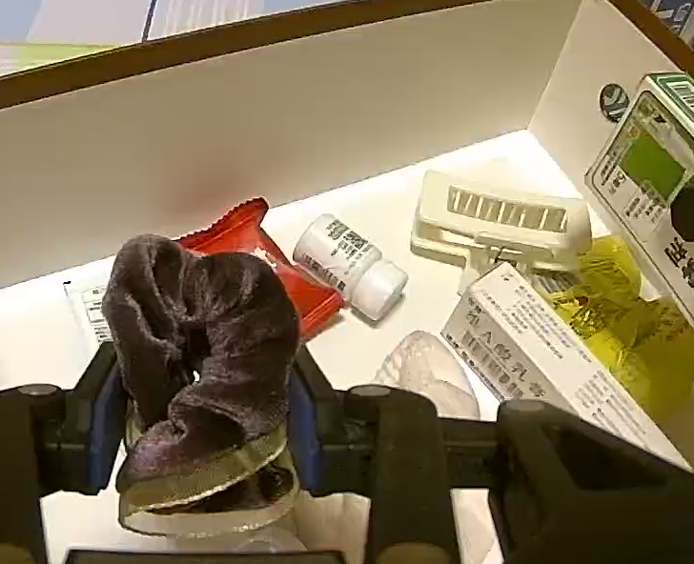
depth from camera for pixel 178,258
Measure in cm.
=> 14.5
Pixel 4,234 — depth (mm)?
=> 261
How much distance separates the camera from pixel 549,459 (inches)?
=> 3.4
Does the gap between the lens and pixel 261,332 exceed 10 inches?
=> No.
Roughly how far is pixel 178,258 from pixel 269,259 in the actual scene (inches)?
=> 5.9
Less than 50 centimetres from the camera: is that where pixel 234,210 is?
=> Yes.
